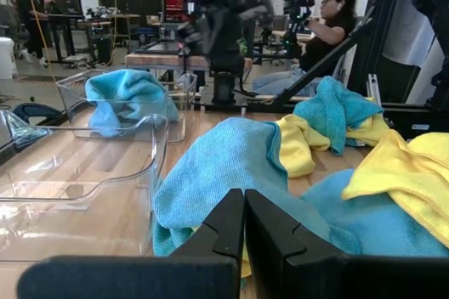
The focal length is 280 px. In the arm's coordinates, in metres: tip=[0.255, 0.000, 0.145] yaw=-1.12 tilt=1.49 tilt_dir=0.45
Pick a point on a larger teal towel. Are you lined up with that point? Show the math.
Larger teal towel: at (229, 160)
Spot straight below the gripper: below the picture
Gap right in the picture ≈ -0.002 m
Gap up in the picture ≈ 0.161 m
Picture right, in the arm's axes = (cos(yaw), sin(yaw)) = (cos(-1.12), sin(-1.12)) = (0.436, -0.900)
Picture up, in the arm's axes = (-sin(yaw), cos(yaw)) = (0.900, 0.436)
Move = gap right · picture right + gap up · picture up = -0.002 · (0.436, -0.900) + 0.161 · (0.900, 0.436) = (0.144, 0.072) m
New position = tip + move = (0.255, 0.000) + (0.144, 0.072) = (0.399, 0.072) m
Length of the move = √(0.144² + 0.072²) = 0.161 m
Lined up (within 0.02 m)? 0.161 ≥ 0.02, so no
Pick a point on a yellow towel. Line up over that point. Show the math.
Yellow towel: at (431, 171)
Spot straight below the gripper: below the picture
Gap right in the picture ≈ 0.230 m
Gap up in the picture ≈ 0.184 m
Picture right, in the arm's axes = (cos(yaw), sin(yaw)) = (cos(-1.12), sin(-1.12)) = (0.436, -0.900)
Picture up, in the arm's axes = (-sin(yaw), cos(yaw)) = (0.900, 0.436)
Move = gap right · picture right + gap up · picture up = 0.230 · (0.436, -0.900) + 0.184 · (0.900, 0.436) = (0.266, -0.127) m
New position = tip + move = (0.255, 0.000) + (0.266, -0.127) = (0.521, -0.127) m
Length of the move = √(0.266² + (-0.127)²) = 0.295 m
Lined up to begin with (within 0.02 m)? 0.295 ≥ 0.02, so no
